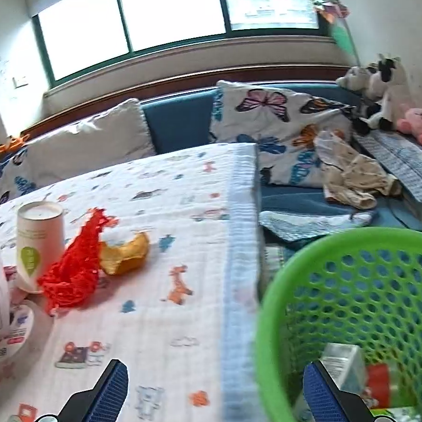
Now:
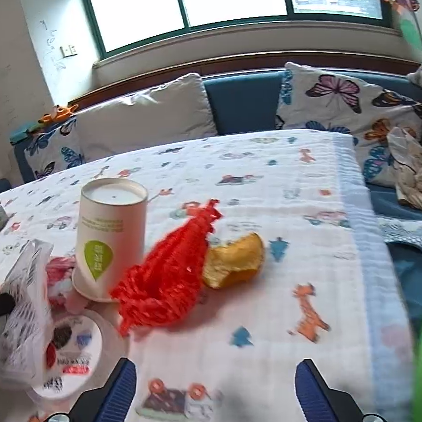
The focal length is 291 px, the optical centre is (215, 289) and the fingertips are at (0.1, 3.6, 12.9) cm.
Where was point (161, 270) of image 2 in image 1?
[70, 263]
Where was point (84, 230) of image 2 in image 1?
[20, 239]
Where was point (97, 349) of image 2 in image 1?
[30, 324]
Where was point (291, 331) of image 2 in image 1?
[163, 299]
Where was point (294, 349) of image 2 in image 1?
[163, 311]
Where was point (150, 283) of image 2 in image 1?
[63, 273]
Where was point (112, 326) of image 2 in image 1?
[42, 309]
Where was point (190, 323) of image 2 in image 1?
[95, 301]
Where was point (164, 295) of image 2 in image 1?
[72, 280]
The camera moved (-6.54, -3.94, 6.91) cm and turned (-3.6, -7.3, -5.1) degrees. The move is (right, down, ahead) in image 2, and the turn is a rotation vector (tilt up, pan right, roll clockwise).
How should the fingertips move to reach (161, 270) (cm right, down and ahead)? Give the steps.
In image 1: (70, 263)
Lens distortion: too large to triangulate
Estimated depth ≈ 20.2 cm
Right of the camera = (x - centre x) · depth / focal length = (161 - 215) · 20.2 / 291 = -3.7 cm
Down from the camera = (y - centre y) · depth / focal length = (270 - 289) · 20.2 / 291 = -1.3 cm
Offset = (right, down, depth) - fingertips = (-3.7, -1.3, 20.2) - (0.1, 3.6, 12.9) = (-3.8, -4.9, 7.3) cm
Would the fingertips close on that exact spot? no
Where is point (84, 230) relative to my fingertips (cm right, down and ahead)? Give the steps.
In image 1: (20, 239)
Lens distortion: too large to triangulate
Estimated depth ≈ 19.8 cm
Right of the camera ≈ -9.8 cm
Down from the camera ≈ -4.4 cm
Offset = (right, down, depth) - fingertips = (-9.8, -4.4, 19.8) - (0.1, 3.6, 12.9) = (-9.9, -8.0, 6.9) cm
Would the fingertips close on that exact spot? no
